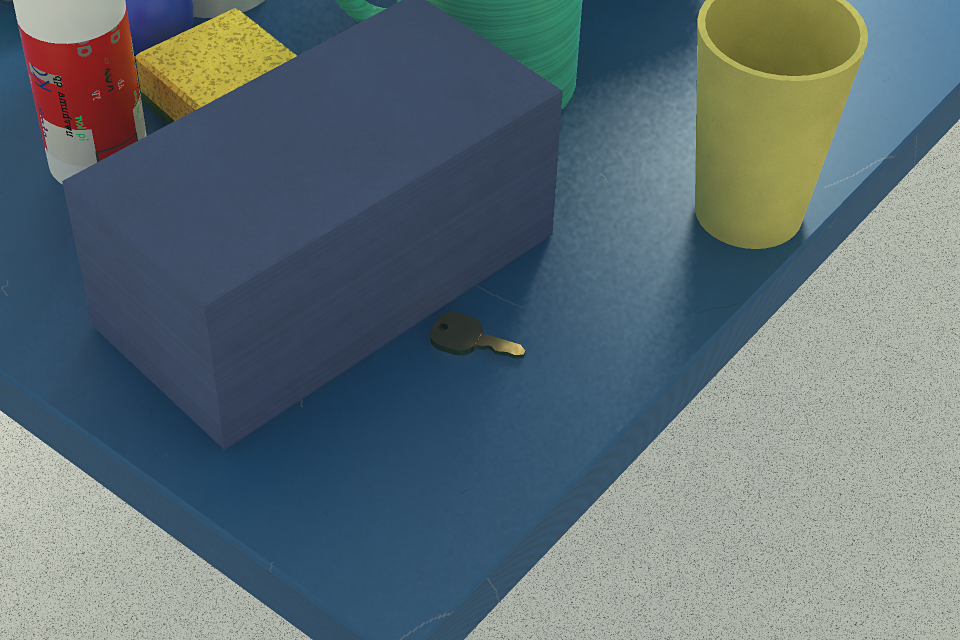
What's the camera's distance to the key at (468, 337)? Answer in m.

0.695 m.

Looking at this photo, is pixel (146, 91) farther from the camera than the cup at (767, 114)? Return a boolean.

True

For this image, determine the depth of pixel (239, 48). Answer in m.

0.781 m.

How far away from the viewer does the box at (315, 213) sit? Answer in m.

0.630 m.

Compared with pixel (278, 237), is pixel (211, 39) farther from the camera? Return a boolean.

True

